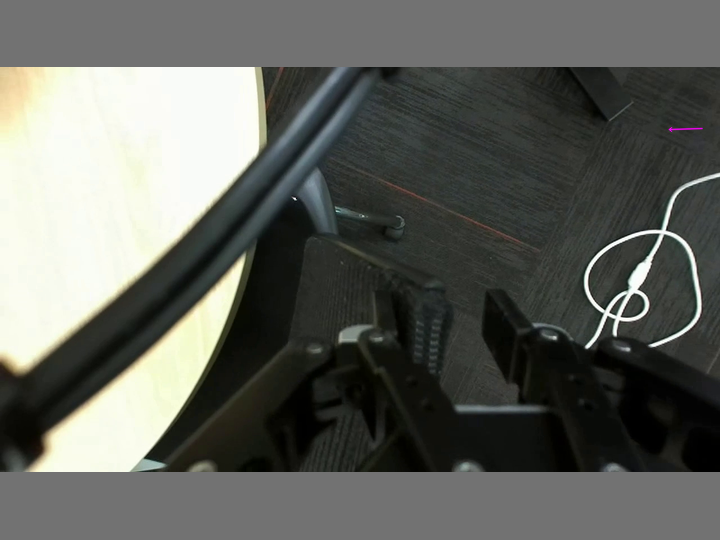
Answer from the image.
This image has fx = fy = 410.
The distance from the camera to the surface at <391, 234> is 104.2 cm.
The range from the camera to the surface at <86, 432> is 39.7 cm.
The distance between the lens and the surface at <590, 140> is 104.9 cm.
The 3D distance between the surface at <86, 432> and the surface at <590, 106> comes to 119.9 cm.
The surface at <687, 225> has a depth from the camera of 106.7 cm.
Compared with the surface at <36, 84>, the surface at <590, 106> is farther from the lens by 69.0 cm.
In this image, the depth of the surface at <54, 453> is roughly 40.2 cm.
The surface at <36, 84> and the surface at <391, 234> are 77.8 cm apart.
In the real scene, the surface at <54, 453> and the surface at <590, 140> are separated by 120.3 cm, point to point.
